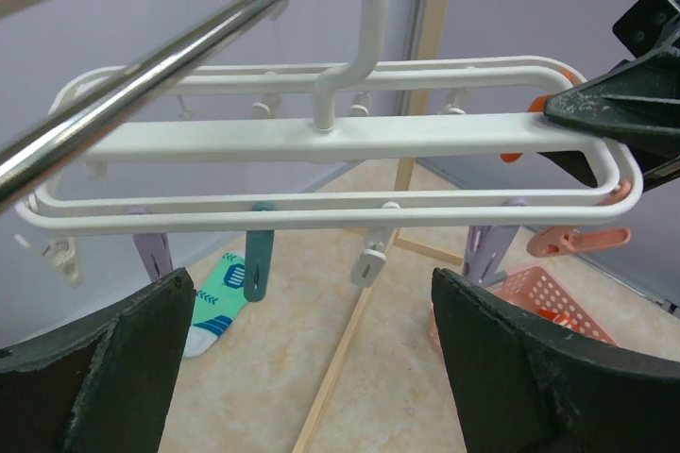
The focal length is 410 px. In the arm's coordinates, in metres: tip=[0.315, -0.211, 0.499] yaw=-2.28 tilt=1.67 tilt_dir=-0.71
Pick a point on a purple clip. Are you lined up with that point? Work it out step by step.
Purple clip: pixel (150, 243)
Where the gripper would land, going straight down: below the image
Gap right in the image ≈ -0.087 m
Gap up in the image ≈ 0.056 m
Image right, in the arm's axes = (cos(yaw), sin(yaw)) = (cos(-2.28), sin(-2.28)) = (-0.651, -0.759)
Image up, in the arm's axes = (-sin(yaw), cos(yaw)) = (0.759, -0.651)
Move = gap right × image right + gap up × image up = -0.087 × (-0.651, -0.759) + 0.056 × (0.759, -0.651) = (0.099, 0.030) m
Target = tip + move = (0.315, -0.211) + (0.099, 0.030) = (0.414, -0.181) m
Distance to move = √(0.099² + 0.030²) = 0.103 m
Lined up (within 0.02 m)? 0.103 ≥ 0.02, so no
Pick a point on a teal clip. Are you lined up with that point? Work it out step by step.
Teal clip: pixel (259, 238)
Where the gripper would land, going straight down: below the image
Gap right in the image ≈ -0.030 m
Gap up in the image ≈ 0.058 m
Image right, in the arm's axes = (cos(yaw), sin(yaw)) = (cos(-2.28), sin(-2.28)) = (-0.651, -0.759)
Image up, in the arm's axes = (-sin(yaw), cos(yaw)) = (0.759, -0.651)
Move = gap right × image right + gap up × image up = -0.030 × (-0.651, -0.759) + 0.058 × (0.759, -0.651) = (0.064, -0.015) m
Target = tip + move = (0.315, -0.211) + (0.064, -0.015) = (0.379, -0.226) m
Distance to move = √(0.064² + (-0.015)²) = 0.066 m
Lined up (within 0.02 m)? 0.066 ≥ 0.02, so no
